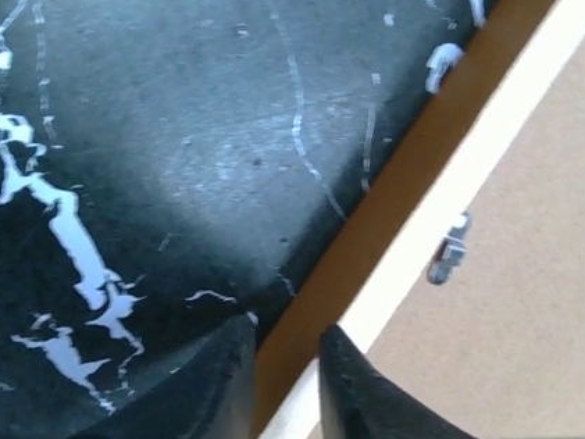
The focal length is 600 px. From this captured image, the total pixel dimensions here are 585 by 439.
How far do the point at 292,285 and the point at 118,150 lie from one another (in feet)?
0.196

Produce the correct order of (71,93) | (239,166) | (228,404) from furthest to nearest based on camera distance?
(239,166) → (71,93) → (228,404)

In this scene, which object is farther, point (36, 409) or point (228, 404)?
point (36, 409)

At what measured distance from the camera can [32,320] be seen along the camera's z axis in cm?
13.1

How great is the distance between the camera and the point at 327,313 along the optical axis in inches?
6.14

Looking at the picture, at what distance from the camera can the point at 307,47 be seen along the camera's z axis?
0.473 ft

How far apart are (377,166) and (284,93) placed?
3.6 centimetres

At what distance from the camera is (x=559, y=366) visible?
9.13 inches

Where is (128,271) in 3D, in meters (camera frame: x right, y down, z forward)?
(-0.038, 0.012, 0.138)

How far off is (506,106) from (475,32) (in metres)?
0.025

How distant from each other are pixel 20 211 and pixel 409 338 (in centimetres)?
11.7

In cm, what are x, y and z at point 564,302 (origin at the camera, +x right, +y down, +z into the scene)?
(10.0, 3.1, 21.9)

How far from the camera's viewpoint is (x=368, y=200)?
0.165 m

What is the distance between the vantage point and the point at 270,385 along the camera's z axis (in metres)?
0.155

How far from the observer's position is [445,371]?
0.198m

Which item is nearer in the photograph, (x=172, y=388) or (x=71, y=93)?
(x=172, y=388)

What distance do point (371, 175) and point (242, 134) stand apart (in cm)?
4.1

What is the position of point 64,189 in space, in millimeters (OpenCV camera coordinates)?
(-48, -6, 126)

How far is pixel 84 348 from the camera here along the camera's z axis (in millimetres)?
139

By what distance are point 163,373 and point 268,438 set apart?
32 millimetres

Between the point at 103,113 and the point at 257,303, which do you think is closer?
the point at 103,113

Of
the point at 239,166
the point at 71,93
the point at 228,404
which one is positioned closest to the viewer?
the point at 228,404

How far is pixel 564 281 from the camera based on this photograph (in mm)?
214
